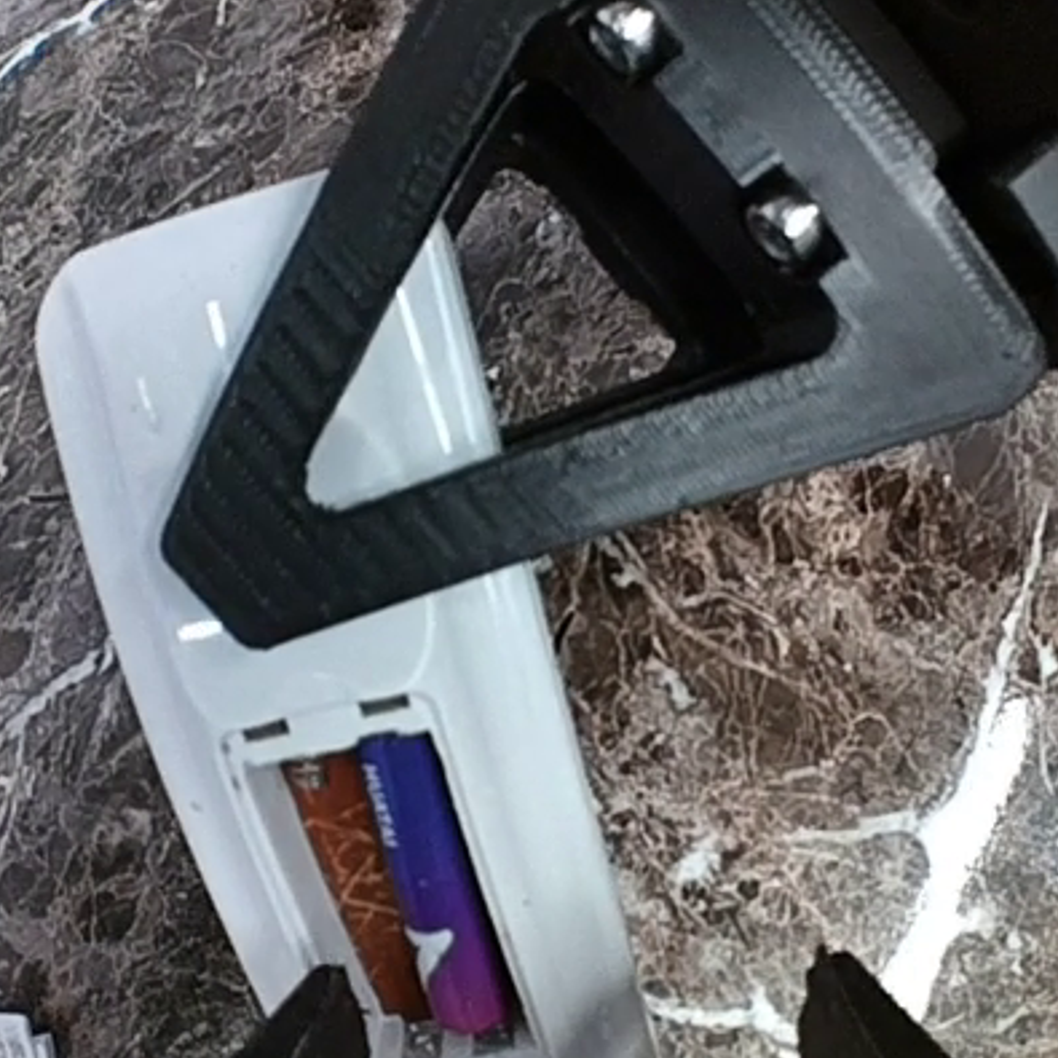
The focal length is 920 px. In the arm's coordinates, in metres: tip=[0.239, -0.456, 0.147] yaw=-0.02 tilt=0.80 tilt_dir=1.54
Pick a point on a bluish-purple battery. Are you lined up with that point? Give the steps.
Bluish-purple battery: pixel (445, 922)
Going straight down, the gripper lands at: (584, 993)
Error right in the picture ≈ -0.016 m
Error up in the picture ≈ 0.009 m
Picture right, in the arm's axes = (cos(yaw), sin(yaw)) = (cos(-0.02), sin(-0.02)) = (1.000, -0.020)
Picture up, in the arm's axes = (-sin(yaw), cos(yaw)) = (0.020, 1.000)
Move = error right × picture right + error up × picture up = -0.016 × (1.000, -0.020) + 0.009 × (0.020, 1.000) = (-0.016, 0.009) m
Target = tip + move = (0.239, -0.456) + (-0.016, 0.009) = (0.223, -0.447) m
Distance to move = √((-0.016)² + 0.009²) = 0.018 m
Lined up (within 0.02 m)? 0.018 < 0.02, so yes
